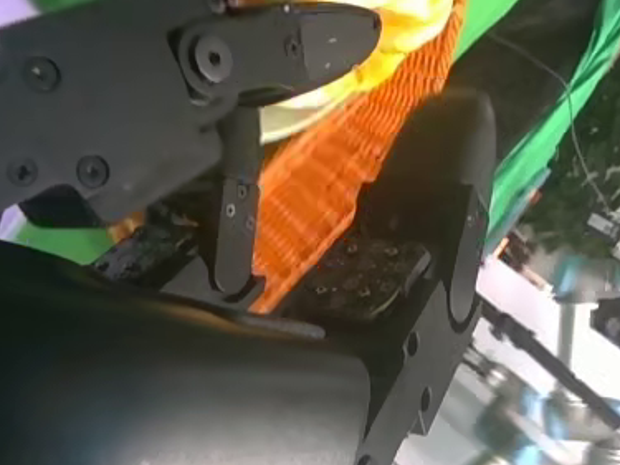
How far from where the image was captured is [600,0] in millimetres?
1139

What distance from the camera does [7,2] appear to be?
242 mm

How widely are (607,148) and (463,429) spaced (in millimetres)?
3133

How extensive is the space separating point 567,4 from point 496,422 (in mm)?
980

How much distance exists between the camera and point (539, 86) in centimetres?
110.7

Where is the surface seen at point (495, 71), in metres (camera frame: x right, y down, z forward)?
(0.335, -0.291, 1.124)

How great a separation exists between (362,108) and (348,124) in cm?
2.3

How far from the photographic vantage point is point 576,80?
1131 millimetres

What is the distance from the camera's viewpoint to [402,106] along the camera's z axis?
542 mm

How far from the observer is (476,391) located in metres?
1.641

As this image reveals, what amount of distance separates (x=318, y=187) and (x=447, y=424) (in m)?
1.510

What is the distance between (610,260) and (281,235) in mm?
1229

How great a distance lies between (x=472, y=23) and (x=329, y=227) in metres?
0.384

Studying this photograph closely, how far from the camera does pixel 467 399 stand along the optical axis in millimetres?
1699

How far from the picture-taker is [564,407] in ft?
5.618

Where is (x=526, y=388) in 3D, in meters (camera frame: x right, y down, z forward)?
(0.539, 0.388, 1.562)

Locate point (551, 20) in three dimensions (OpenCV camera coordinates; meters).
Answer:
(0.451, -0.397, 1.146)

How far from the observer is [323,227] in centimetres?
50.5
